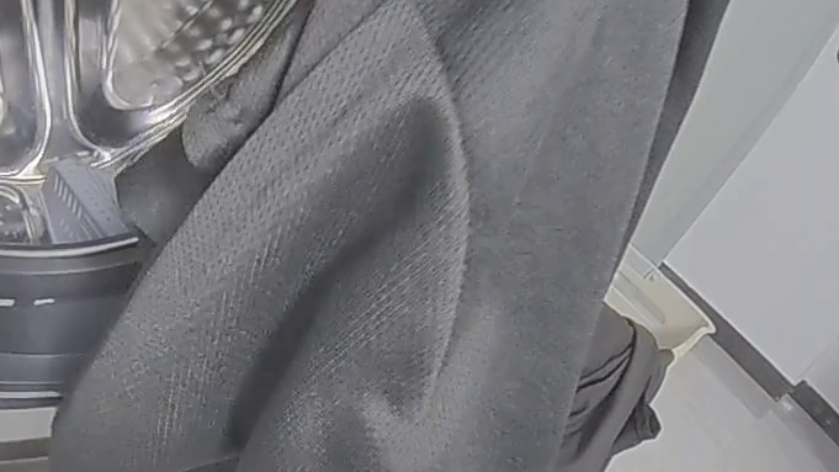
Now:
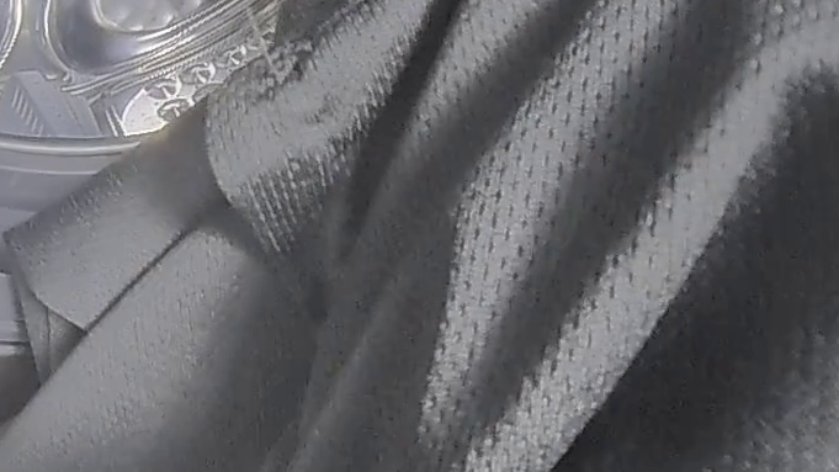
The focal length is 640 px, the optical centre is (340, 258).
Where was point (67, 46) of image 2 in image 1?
[93, 128]
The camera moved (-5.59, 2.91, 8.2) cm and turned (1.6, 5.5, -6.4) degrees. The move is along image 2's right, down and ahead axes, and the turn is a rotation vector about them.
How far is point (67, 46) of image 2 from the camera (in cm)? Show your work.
Match in image 1: (93, 128)
Lens distortion: too large to triangulate
Estimated depth ≈ 43.3 cm
